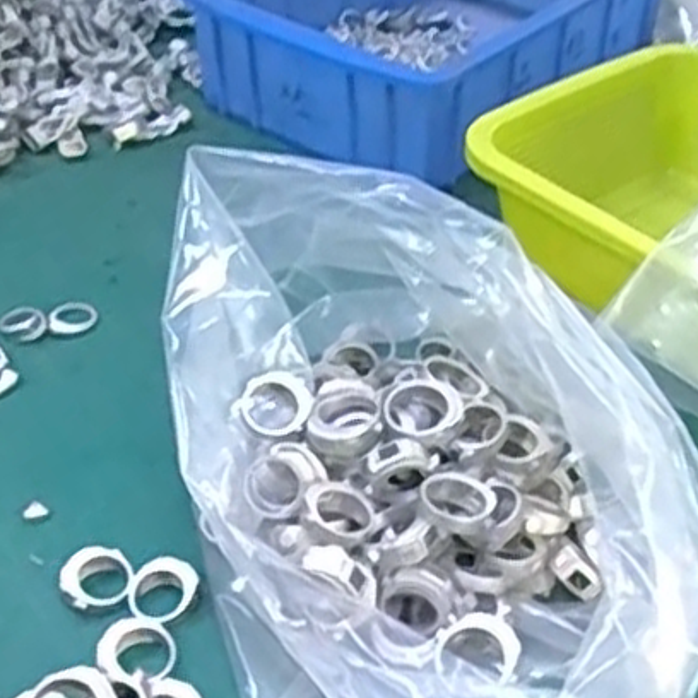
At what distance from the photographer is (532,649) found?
0.38m

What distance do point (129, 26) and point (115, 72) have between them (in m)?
0.07

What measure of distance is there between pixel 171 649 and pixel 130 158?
35.5 cm

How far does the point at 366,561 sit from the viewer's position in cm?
37.4

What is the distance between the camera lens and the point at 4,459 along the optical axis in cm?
47.0

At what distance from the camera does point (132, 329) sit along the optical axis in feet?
1.78

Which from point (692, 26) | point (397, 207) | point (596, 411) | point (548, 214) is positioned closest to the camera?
point (596, 411)

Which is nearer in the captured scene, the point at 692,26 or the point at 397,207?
the point at 397,207

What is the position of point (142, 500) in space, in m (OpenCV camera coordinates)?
(-0.083, 0.061, 0.443)

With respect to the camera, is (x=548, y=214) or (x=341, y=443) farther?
(x=548, y=214)

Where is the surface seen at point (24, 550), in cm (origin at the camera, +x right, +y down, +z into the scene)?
(-12.6, 7.8, 43.0)

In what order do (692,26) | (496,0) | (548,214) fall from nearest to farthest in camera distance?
(548,214) → (692,26) → (496,0)

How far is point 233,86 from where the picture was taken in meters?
0.69

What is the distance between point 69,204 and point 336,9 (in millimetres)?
262

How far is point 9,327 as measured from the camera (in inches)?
20.87

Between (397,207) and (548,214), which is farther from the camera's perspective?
(548,214)

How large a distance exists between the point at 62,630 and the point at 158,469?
81 mm

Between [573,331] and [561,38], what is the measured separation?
1.213ft

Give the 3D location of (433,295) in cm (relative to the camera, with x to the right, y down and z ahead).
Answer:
(3.4, -2.1, 43.2)

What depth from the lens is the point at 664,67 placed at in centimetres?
60.2

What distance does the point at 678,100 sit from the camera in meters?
0.61

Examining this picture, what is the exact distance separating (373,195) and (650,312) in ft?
0.41

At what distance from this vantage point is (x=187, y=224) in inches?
15.91
